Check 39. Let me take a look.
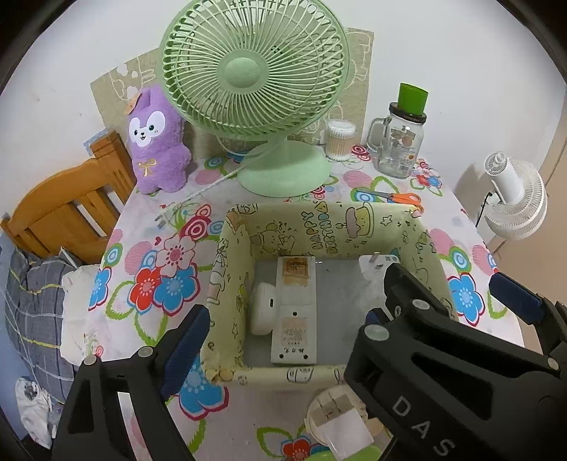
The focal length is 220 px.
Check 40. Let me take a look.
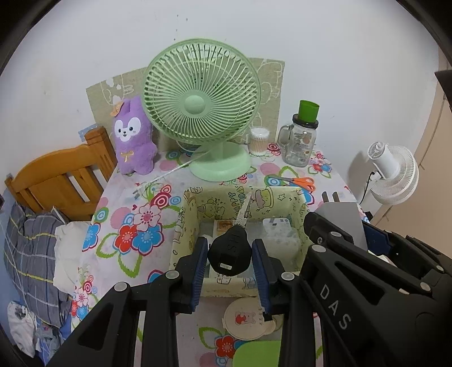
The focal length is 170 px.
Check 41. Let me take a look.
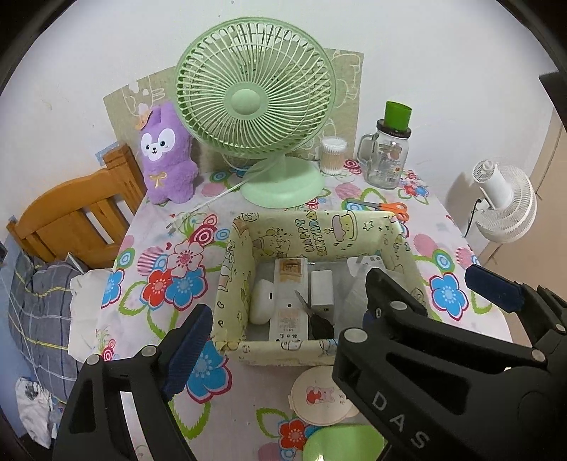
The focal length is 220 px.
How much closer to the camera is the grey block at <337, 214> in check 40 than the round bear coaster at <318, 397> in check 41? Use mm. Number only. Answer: 85
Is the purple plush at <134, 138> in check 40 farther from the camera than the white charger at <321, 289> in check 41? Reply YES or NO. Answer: YES
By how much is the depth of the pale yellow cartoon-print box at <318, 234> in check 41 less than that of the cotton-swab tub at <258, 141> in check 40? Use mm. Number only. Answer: 204
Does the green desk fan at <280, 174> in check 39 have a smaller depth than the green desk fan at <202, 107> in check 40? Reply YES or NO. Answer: NO
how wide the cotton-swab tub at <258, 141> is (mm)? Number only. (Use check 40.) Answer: 56
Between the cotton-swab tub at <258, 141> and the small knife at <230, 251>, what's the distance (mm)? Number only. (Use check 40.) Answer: 417
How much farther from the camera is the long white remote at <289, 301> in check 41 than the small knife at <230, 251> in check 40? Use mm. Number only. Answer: 137
